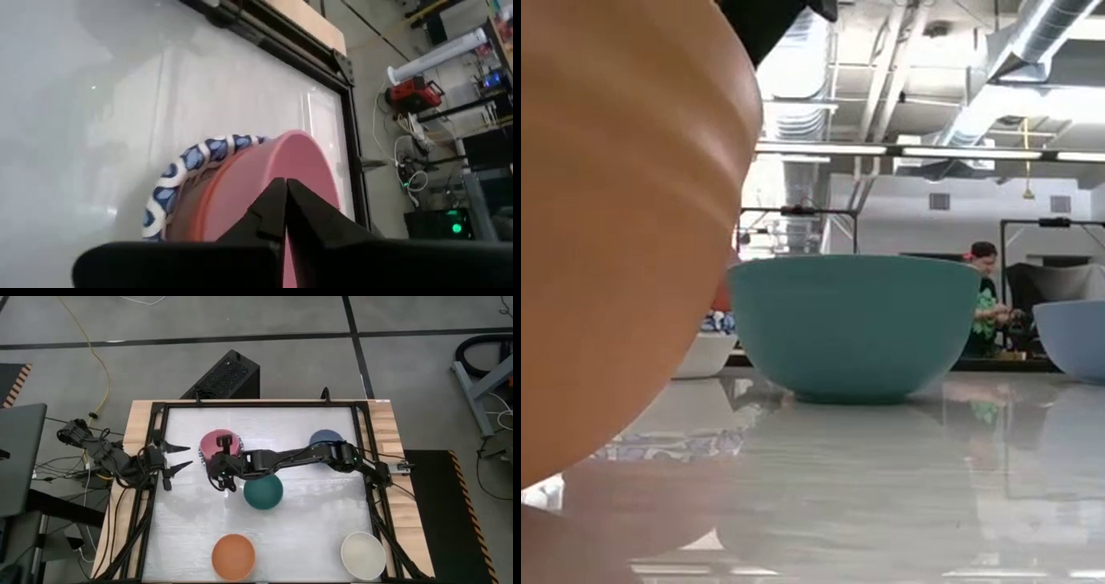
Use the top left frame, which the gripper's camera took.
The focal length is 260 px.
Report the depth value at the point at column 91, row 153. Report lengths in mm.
208 mm
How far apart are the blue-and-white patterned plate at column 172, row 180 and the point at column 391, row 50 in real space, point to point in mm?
4628 mm
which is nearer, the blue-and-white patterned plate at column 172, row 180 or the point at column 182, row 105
The blue-and-white patterned plate at column 172, row 180
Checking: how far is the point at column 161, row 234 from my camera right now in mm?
163 mm
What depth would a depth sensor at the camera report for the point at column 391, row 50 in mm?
4011 mm
